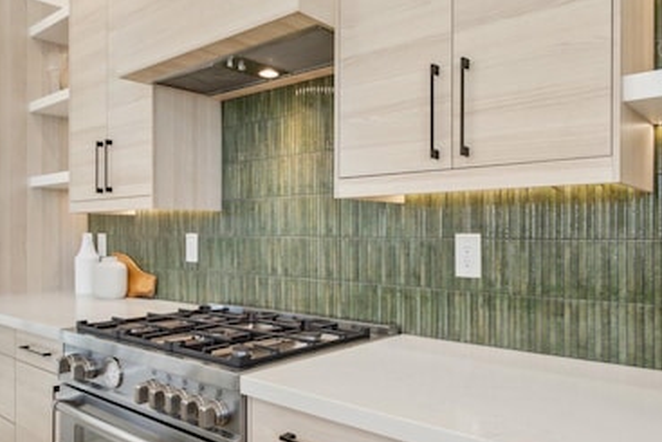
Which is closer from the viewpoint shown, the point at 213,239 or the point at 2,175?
the point at 213,239

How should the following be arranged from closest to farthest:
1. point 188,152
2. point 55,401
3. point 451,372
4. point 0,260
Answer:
point 451,372 < point 55,401 < point 188,152 < point 0,260

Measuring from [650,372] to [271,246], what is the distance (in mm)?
1399

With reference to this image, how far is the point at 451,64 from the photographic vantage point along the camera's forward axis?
1.37 meters

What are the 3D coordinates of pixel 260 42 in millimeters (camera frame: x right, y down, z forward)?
(-210, -539, 1759)

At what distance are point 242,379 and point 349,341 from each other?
0.45 m

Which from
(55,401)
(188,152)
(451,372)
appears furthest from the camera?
(188,152)

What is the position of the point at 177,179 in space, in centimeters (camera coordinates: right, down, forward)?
(-61, -17, 234)

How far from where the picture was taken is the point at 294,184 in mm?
2182

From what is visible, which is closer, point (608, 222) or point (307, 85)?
point (608, 222)

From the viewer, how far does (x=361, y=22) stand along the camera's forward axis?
61.5 inches

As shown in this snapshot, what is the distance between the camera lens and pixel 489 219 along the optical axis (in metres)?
1.64

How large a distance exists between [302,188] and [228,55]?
1.81 ft

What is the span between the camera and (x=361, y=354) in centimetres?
157

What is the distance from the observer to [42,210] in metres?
3.24

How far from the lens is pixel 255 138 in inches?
91.6

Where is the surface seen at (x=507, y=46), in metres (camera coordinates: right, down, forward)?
(0.40, -0.39, 1.28)

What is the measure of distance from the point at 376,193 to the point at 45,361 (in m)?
1.40

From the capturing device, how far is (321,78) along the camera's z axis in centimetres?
208

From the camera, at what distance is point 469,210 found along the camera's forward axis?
1683mm

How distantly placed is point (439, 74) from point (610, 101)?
0.41m

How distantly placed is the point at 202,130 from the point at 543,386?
1737 millimetres
